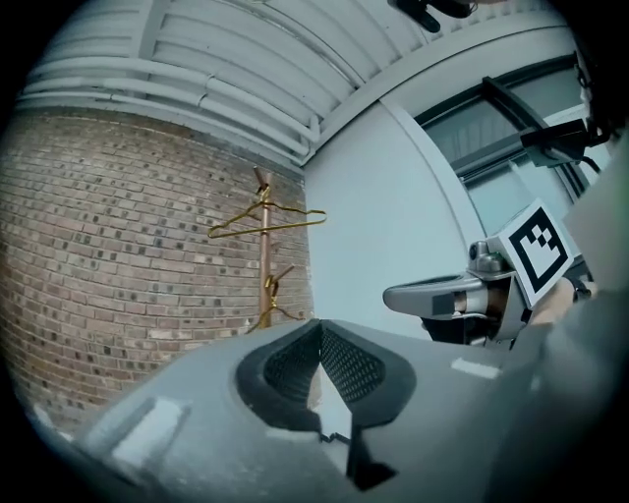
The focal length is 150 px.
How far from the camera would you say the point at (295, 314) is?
About 1004 mm from the camera.
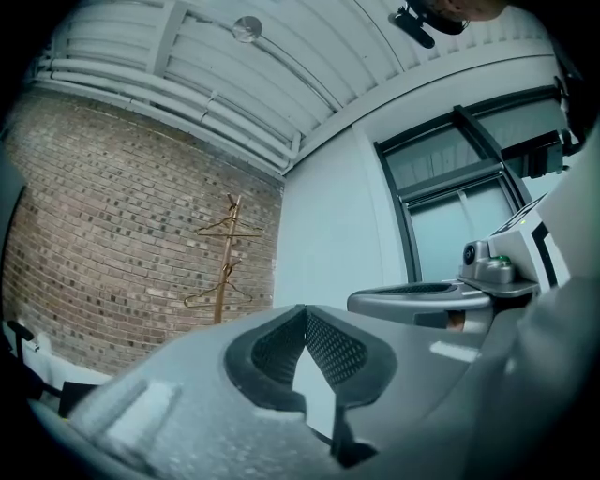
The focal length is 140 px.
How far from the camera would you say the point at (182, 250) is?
About 872 mm from the camera.
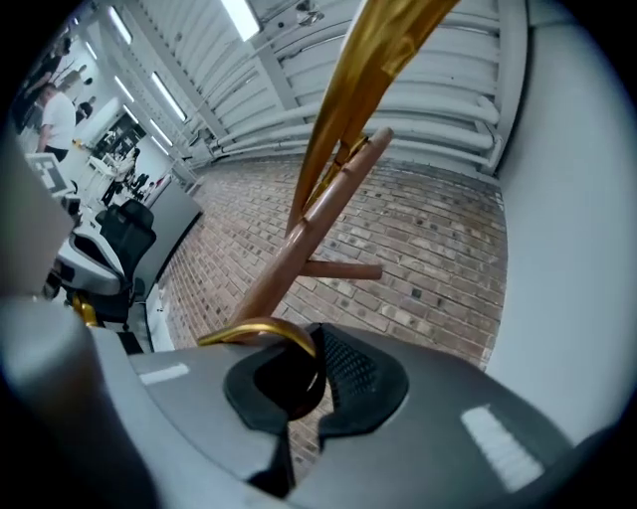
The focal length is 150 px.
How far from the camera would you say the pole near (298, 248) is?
About 145 mm from the camera.
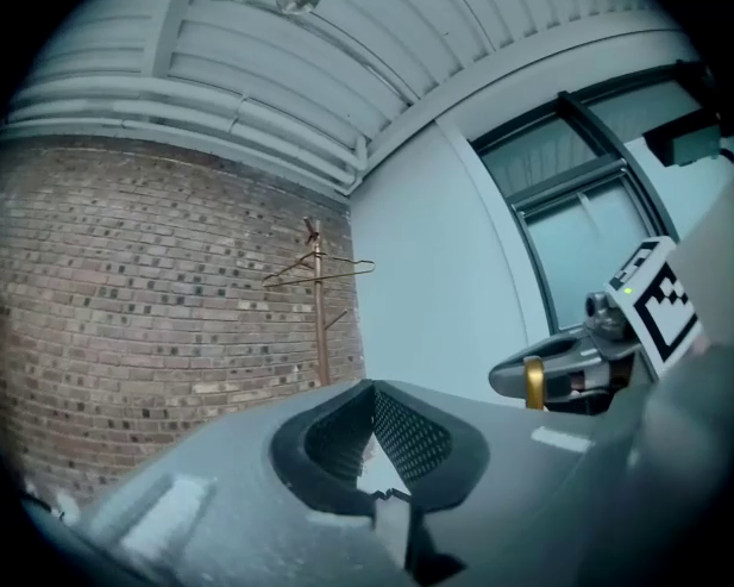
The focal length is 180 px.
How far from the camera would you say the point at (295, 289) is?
About 1068 mm from the camera.
